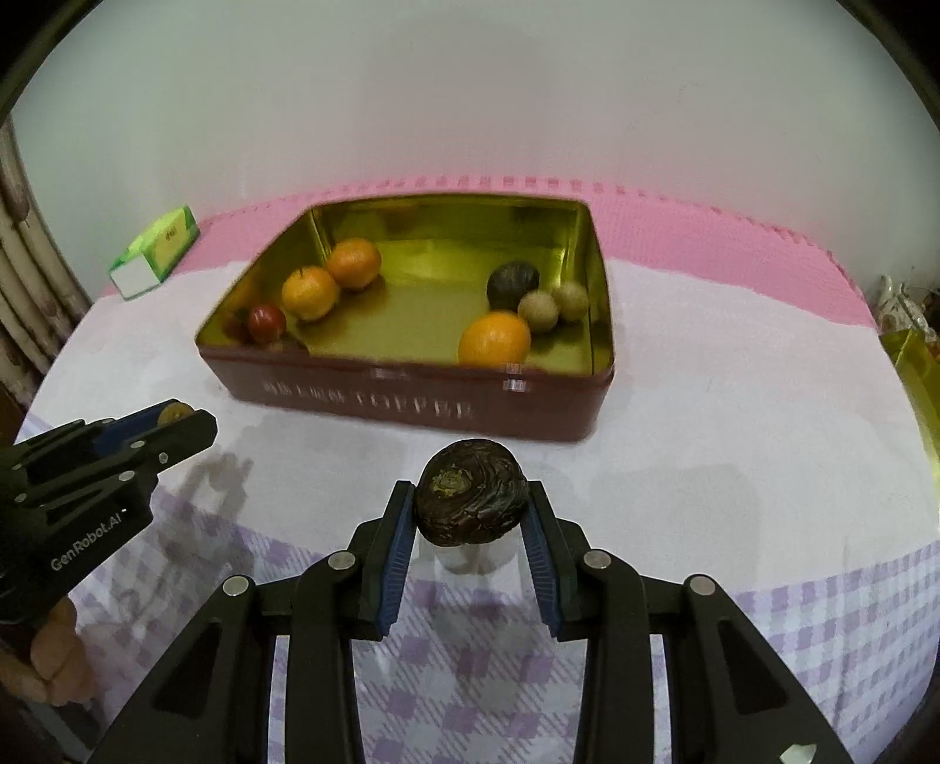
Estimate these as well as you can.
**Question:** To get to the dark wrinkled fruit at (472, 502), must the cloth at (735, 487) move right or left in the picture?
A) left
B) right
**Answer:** A) left

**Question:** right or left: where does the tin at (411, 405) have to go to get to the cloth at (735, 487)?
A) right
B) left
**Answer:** A) right

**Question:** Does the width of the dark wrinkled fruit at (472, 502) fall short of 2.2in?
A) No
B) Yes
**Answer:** B) Yes

